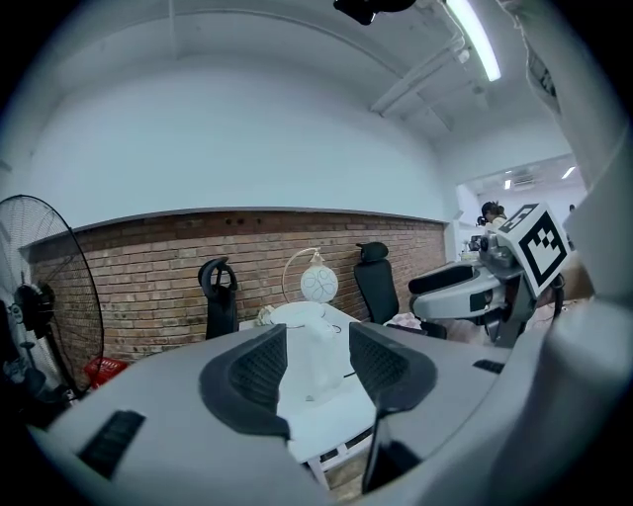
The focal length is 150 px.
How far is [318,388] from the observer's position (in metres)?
0.270

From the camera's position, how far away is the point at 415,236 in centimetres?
174.1

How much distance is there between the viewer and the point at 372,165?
1221 millimetres

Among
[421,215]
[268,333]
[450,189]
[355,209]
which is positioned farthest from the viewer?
[450,189]

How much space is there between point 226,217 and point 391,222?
1.517 metres

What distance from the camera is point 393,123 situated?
1.512 meters

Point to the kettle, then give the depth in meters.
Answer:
[322,359], 0.264 meters

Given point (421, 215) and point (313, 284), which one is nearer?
point (313, 284)

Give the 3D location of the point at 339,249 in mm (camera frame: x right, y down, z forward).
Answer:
(182, -35, 1179)

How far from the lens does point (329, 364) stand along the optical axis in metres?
0.270

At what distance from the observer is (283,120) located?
0.848 m

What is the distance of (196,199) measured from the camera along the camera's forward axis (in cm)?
63.7

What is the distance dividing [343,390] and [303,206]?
0.909m

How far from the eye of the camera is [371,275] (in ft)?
3.511

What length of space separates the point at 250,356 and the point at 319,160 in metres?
1.161

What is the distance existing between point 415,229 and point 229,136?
215.2cm

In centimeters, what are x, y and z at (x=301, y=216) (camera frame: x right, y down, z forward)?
(-11.1, -26.3, 103.9)

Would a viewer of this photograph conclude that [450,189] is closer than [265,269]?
No
